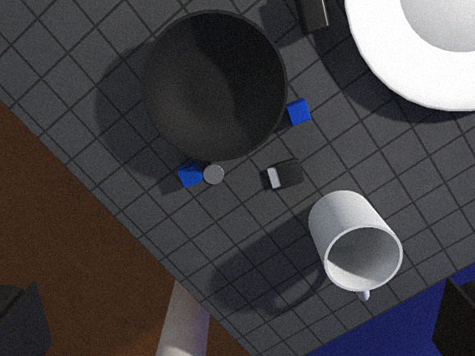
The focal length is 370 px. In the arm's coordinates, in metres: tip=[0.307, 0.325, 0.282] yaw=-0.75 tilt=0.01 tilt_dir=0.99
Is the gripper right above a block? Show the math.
Block: pixel (298, 111)
Where the gripper would land: (238, 111)
Error right in the picture ≈ 0.063 m
Error up in the picture ≈ 0.003 m
Picture right, in the arm's axes = (cos(yaw), sin(yaw)) = (cos(-0.75), sin(-0.75)) = (0.732, -0.682)
Picture up, in the arm's axes = (-sin(yaw), cos(yaw)) = (0.682, 0.732)
Move = error right * picture right + error up * picture up = 0.063 * (0.732, -0.682) + 0.003 * (0.682, 0.732) = (0.048, -0.041) m
New position = tip + move = (0.307, 0.325) + (0.048, -0.041) = (0.355, 0.284) m
Distance to move = sqrt(0.048^2 + (-0.041)^2) = 0.063 m
Lined up (within 0.02 m)? 0.063 >= 0.02, so no
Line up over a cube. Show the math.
Cube: pixel (190, 174)
Where the gripper would land: (238, 111)
Error right in the picture ≈ -0.055 m
Error up in the picture ≈ -0.066 m
Picture right, in the arm's axes = (cos(yaw), sin(yaw)) = (cos(-0.75), sin(-0.75)) = (0.732, -0.682)
Picture up, in the arm's axes = (-sin(yaw), cos(yaw)) = (0.682, 0.732)
Move = error right * picture right + error up * picture up = -0.055 * (0.732, -0.682) + (-0.066) * (0.682, 0.732) = (-0.085, -0.011) m
New position = tip + move = (0.307, 0.325) + (-0.085, -0.011) = (0.222, 0.314) m
Distance to move = sqrt((-0.085)^2 + (-0.011)^2) = 0.086 m
Lined up already (within 0.02 m)? 0.086 >= 0.02, so no
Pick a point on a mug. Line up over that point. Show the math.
Mug: pixel (357, 248)
Where the gripper would land: (238, 111)
Error right in the picture ≈ 0.145 m
Error up in the picture ≈ -0.167 m
Picture right, in the arm's axes = (cos(yaw), sin(yaw)) = (cos(-0.75), sin(-0.75)) = (0.732, -0.682)
Picture up, in the arm's axes = (-sin(yaw), cos(yaw)) = (0.682, 0.732)
Move = error right * picture right + error up * picture up = 0.145 * (0.732, -0.682) + (-0.167) * (0.682, 0.732) = (-0.008, -0.221) m
New position = tip + move = (0.307, 0.325) + (-0.008, -0.221) = (0.299, 0.104) m
Distance to move = sqrt((-0.008)^2 + (-0.221)^2) = 0.221 m
Lined up already (within 0.02 m)? 0.221 >= 0.02, so no
